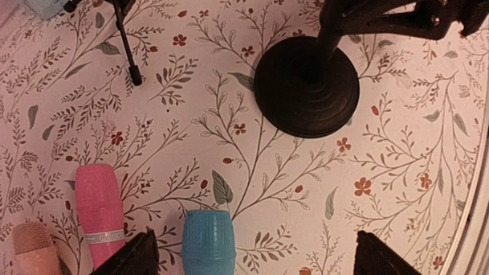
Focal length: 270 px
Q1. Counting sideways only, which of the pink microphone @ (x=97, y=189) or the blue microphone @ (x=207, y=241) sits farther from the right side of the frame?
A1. The pink microphone.

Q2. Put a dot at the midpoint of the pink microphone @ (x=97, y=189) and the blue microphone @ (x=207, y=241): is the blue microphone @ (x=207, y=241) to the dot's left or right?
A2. Right.

